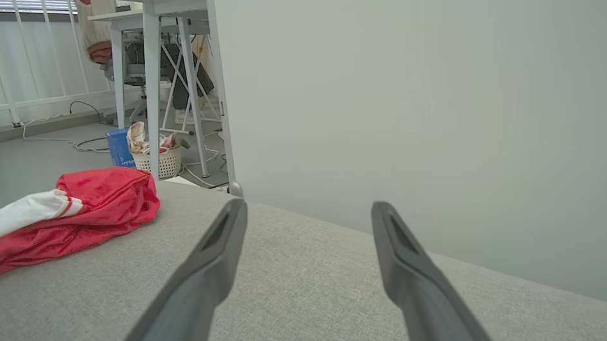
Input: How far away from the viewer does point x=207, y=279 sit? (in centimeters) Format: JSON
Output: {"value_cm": 7.8}
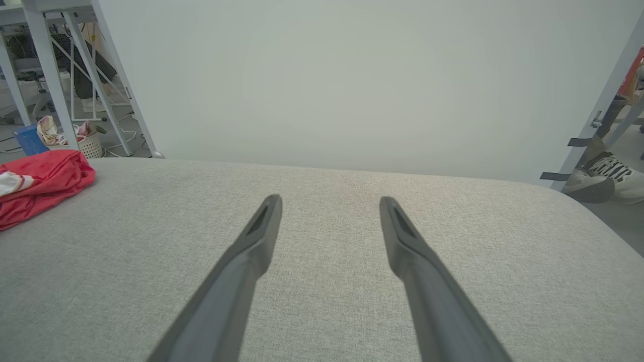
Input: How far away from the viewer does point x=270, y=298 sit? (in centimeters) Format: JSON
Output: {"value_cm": 24.1}
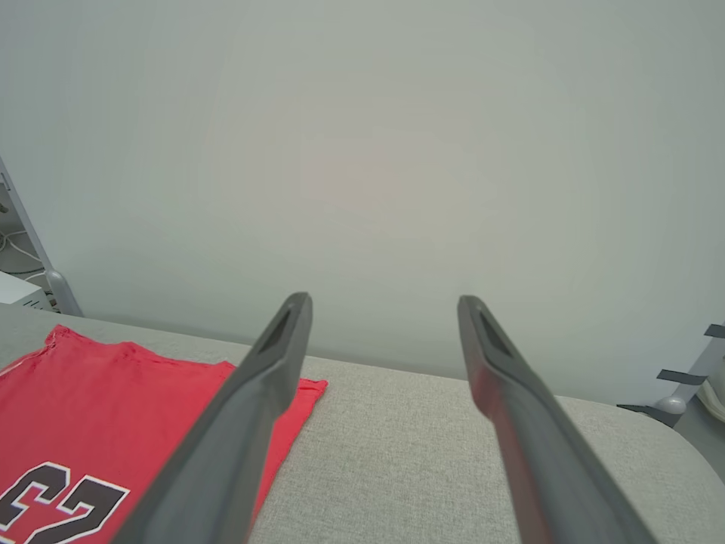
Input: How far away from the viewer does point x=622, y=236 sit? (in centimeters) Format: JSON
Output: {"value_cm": 43.6}
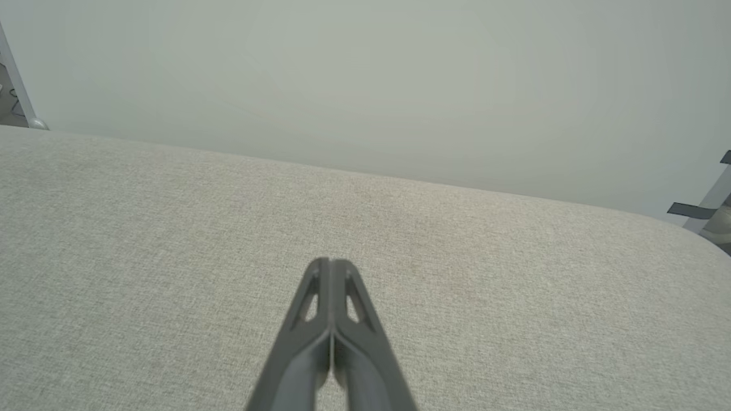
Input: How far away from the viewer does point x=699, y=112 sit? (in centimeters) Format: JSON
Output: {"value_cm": 56.8}
